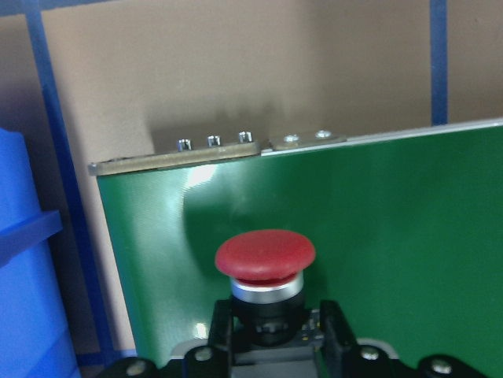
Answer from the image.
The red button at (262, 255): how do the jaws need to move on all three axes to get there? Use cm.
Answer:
0.9 cm to the left, 3.5 cm up and 1.8 cm back.
